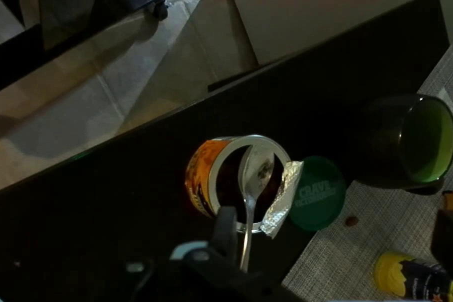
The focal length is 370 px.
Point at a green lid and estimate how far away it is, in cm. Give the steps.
Position in the image: (319, 192)
Edges: (309, 231), (329, 159)
Size in the image = √((329 - 309)² + (231 - 159)²) = 75 px
Real size ≈ 8.7 cm
Depth = focal length × real size / size in the image = 370 × 8.7 / 75 = 42.9 cm
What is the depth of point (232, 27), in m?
1.17
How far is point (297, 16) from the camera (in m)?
0.95
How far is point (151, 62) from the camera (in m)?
1.06
